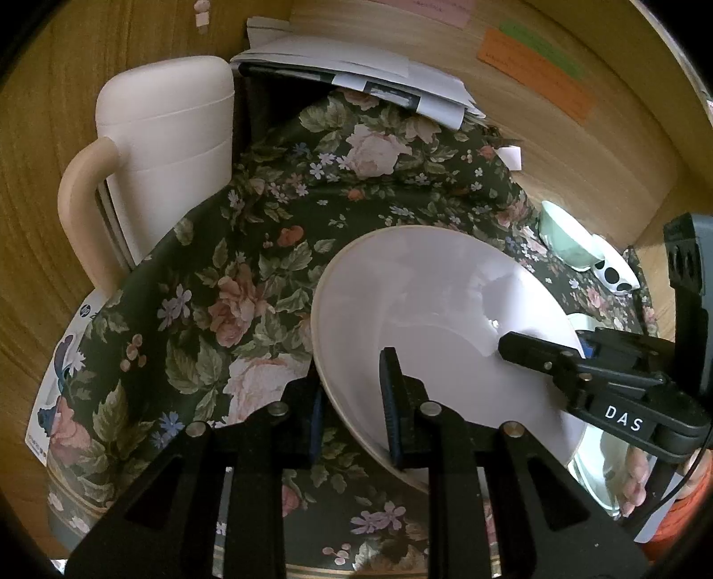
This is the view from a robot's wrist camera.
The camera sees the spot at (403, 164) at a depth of 239mm.
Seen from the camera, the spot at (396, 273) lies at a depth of 153mm.
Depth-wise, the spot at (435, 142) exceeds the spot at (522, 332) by 73mm.
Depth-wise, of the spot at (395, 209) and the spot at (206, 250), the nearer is the spot at (206, 250).
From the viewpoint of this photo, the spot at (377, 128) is 213mm away.
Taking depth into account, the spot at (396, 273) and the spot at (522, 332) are 93mm apart.
